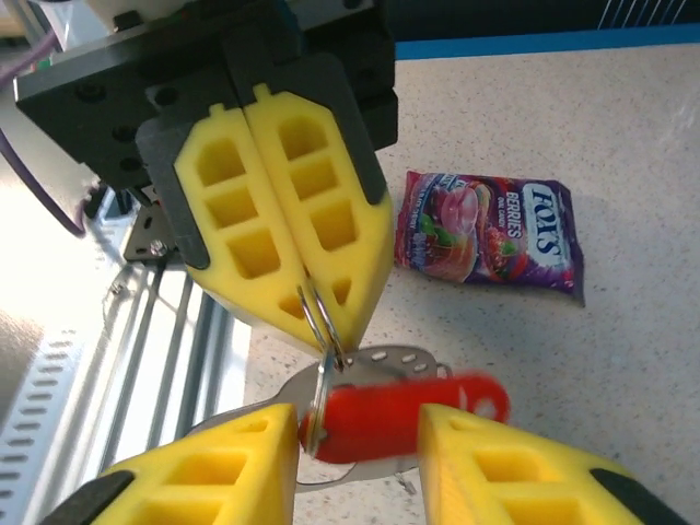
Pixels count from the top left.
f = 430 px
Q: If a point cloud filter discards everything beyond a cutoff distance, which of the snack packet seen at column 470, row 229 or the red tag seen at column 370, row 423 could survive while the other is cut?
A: The red tag
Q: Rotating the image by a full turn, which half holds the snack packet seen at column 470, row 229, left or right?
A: Right
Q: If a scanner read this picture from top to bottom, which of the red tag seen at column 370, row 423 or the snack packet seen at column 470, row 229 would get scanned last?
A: The red tag
